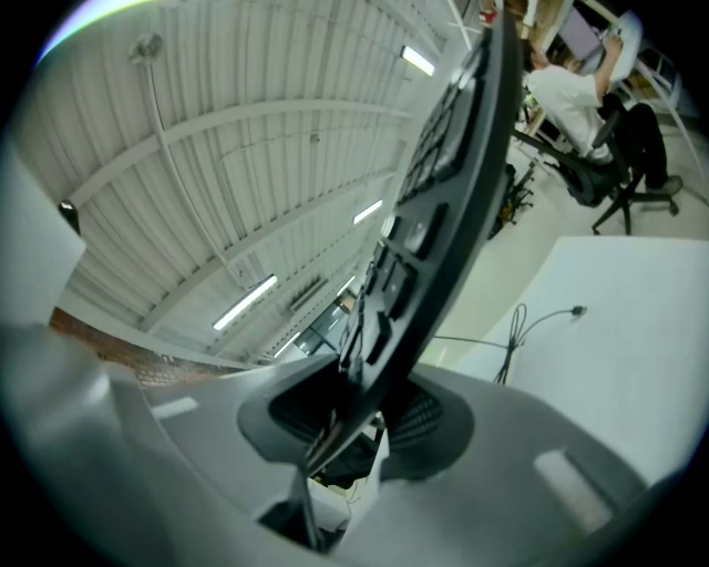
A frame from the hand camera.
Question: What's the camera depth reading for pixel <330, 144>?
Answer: 2.05 m

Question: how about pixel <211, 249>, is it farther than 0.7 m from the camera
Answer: Yes

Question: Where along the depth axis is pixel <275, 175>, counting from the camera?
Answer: 1.74 m

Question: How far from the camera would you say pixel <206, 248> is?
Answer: 1.55 m

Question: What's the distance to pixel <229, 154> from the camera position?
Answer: 1.14 m

